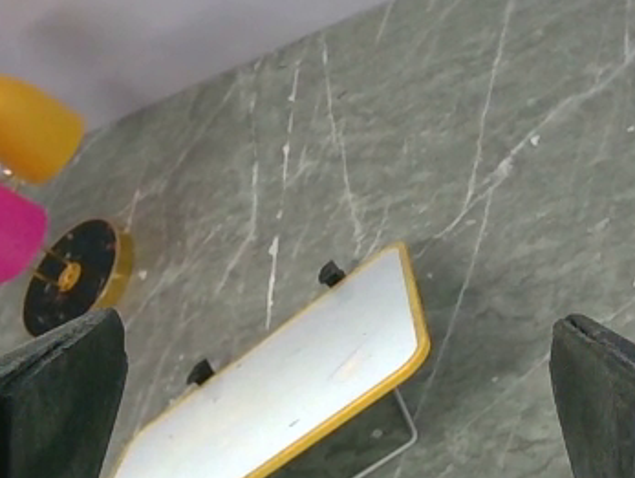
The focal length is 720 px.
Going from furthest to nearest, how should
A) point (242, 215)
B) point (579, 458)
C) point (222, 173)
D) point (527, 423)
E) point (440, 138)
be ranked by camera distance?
point (222, 173) → point (242, 215) → point (440, 138) → point (527, 423) → point (579, 458)

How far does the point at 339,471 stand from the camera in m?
0.533

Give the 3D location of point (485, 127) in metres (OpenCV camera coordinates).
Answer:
(0.146, -0.097, 0.617)

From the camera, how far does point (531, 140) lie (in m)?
0.582

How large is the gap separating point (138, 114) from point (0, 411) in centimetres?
91.1

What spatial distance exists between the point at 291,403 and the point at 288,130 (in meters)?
0.388

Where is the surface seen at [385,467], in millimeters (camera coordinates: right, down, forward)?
(49, 164, 513)

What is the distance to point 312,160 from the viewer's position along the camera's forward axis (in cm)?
72.3

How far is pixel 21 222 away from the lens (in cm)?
64.5

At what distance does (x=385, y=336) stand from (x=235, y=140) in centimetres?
43.8

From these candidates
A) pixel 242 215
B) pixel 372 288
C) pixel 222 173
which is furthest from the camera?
pixel 222 173

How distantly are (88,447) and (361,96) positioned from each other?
0.631 meters

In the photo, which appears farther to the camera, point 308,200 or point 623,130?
point 308,200

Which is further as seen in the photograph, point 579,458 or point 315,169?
point 315,169

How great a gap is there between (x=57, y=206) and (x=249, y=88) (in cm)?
31.5

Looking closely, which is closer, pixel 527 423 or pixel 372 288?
pixel 527 423

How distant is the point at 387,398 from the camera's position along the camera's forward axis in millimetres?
539

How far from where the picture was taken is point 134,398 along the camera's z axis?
0.699m

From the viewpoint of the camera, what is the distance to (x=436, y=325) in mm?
547

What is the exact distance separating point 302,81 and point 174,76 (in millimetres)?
204

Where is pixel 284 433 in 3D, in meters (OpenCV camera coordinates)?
(-0.019, 0.112, 0.418)

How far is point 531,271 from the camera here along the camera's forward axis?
52.3 centimetres

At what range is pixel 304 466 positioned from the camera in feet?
1.809
